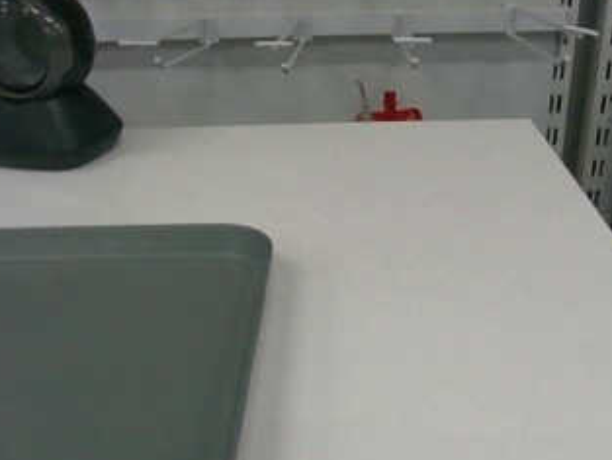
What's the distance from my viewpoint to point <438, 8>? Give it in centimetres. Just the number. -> 110.6
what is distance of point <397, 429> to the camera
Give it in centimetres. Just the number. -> 32.0
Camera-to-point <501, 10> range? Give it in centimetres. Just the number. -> 109.9
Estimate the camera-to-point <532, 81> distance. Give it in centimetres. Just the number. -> 114.9
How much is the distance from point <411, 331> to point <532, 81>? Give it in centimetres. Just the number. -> 85.0
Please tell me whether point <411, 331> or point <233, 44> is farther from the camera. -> point <233, 44>
